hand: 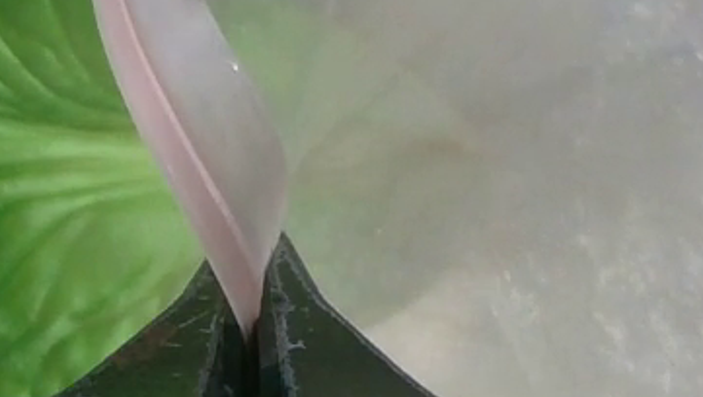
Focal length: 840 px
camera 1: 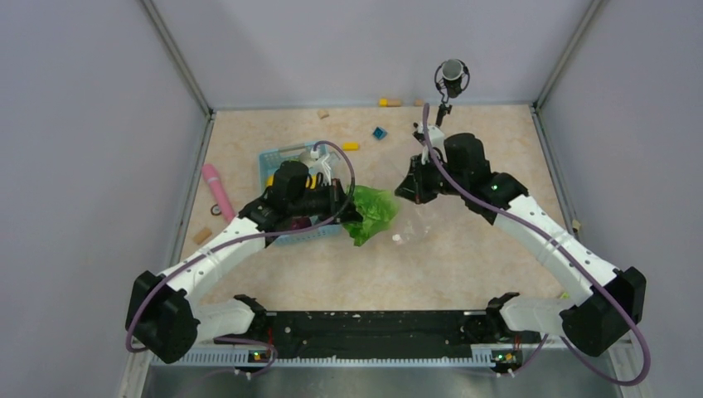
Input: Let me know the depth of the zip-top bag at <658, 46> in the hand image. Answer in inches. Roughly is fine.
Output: I'd estimate 13 inches.
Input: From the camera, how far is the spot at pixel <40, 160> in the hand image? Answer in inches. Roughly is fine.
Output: Somewhere near 6 inches.
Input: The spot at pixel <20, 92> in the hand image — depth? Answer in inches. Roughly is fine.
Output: Roughly 6 inches.
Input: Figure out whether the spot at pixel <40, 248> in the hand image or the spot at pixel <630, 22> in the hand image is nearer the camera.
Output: Should be the spot at pixel <40, 248> in the hand image.
